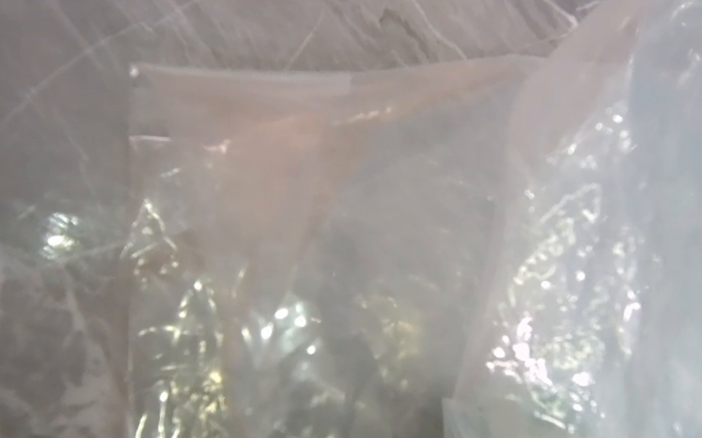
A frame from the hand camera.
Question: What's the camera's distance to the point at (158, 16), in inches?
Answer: 5 in.

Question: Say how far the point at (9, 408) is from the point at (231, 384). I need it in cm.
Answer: 4 cm.

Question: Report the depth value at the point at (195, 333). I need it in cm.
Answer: 11 cm.

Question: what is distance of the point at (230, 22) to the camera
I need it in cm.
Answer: 12 cm.

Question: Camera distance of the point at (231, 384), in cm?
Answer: 11 cm.

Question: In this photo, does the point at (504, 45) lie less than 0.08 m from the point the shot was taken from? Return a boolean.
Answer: False

